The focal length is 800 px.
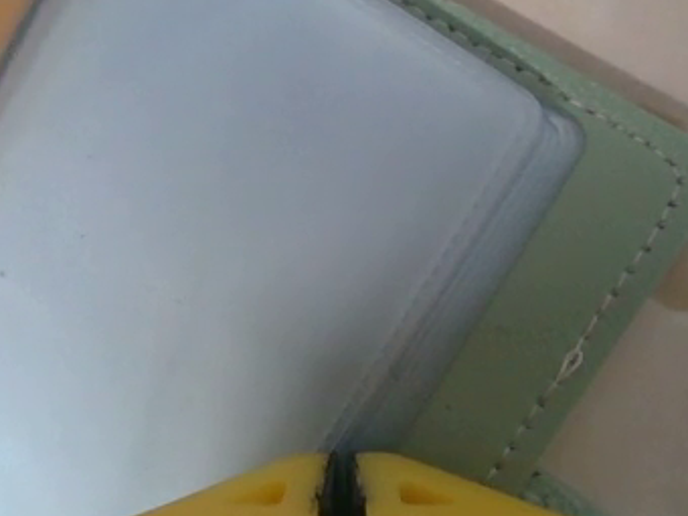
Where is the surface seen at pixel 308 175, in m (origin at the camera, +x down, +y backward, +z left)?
(-0.010, -0.094, 0.004)

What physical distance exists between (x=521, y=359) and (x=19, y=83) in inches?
2.80

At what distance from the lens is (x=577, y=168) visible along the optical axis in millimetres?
91

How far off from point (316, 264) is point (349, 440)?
0.070ft

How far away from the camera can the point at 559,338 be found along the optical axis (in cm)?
9.3

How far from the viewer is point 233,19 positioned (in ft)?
0.309

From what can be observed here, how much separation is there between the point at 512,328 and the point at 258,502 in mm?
34

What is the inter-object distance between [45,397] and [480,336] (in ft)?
0.180

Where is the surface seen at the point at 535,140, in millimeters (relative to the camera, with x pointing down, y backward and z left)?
(-13, -90, -22)

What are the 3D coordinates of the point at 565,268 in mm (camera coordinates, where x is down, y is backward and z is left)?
(1, -91, -25)

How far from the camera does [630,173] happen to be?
0.091 m

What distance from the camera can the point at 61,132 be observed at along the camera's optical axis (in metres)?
0.099

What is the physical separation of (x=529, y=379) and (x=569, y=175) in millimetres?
24

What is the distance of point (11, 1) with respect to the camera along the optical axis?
100mm

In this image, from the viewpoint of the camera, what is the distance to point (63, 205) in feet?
0.327

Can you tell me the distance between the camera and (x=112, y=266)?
0.099 meters

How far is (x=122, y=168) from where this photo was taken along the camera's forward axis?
9.8 centimetres

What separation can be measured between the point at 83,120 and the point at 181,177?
15 millimetres
